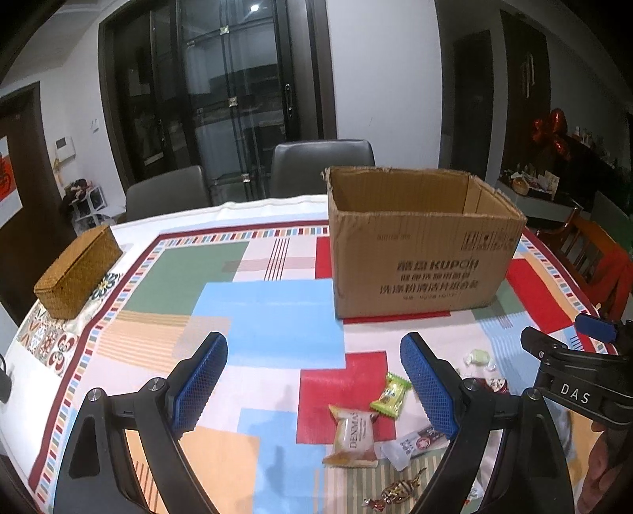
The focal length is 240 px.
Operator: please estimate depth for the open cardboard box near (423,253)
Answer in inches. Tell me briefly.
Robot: 9.1 inches.
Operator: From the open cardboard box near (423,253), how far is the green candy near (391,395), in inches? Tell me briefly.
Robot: ~5.8 inches
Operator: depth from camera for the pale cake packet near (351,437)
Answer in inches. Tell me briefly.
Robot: 6.6 inches, roughly.
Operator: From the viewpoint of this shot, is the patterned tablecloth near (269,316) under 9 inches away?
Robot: No
